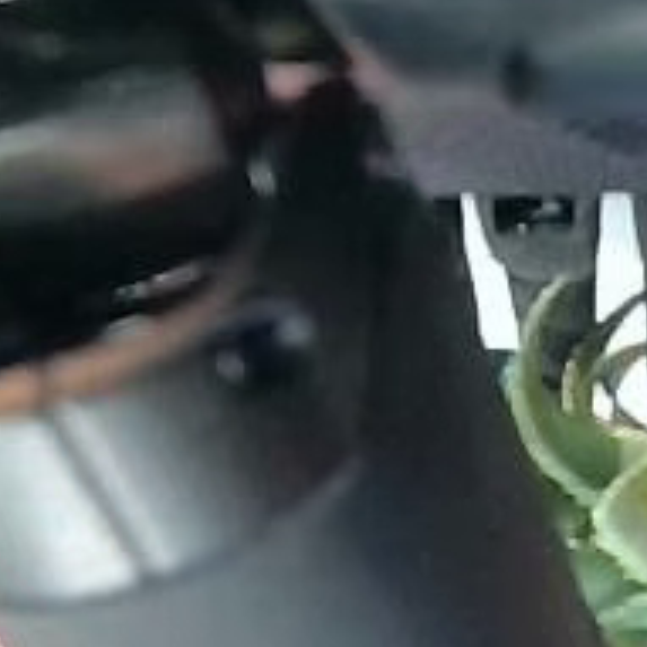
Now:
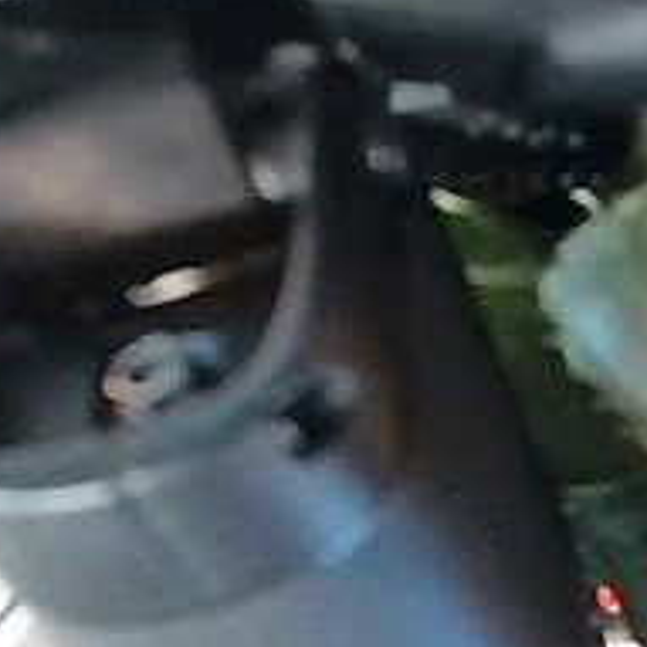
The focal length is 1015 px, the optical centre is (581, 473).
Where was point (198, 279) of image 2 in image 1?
moved
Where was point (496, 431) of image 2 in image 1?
moved
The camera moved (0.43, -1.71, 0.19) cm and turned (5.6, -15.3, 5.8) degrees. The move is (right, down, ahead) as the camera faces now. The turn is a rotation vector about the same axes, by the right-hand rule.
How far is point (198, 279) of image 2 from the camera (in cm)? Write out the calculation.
Same point in image 1: it moved, so can't triangulate
Depth ≈ 6.0 cm
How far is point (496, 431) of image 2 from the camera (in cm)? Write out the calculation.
Same point in image 1: it moved, so can't triangulate
Depth ≈ 7.2 cm
